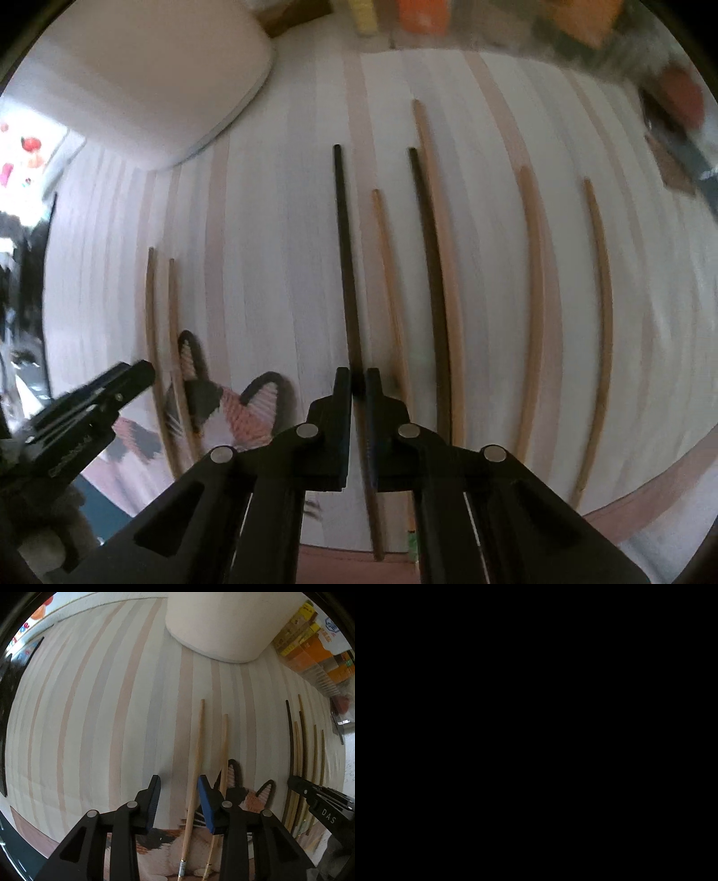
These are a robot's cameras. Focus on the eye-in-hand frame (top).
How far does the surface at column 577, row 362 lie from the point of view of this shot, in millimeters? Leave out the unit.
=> 114
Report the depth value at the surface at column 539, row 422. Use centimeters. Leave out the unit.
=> 11.6
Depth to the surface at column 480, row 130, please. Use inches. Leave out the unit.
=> 5.1
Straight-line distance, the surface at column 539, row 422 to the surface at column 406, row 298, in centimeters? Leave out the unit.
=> 10.2
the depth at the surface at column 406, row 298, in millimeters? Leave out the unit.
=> 132
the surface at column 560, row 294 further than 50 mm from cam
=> yes
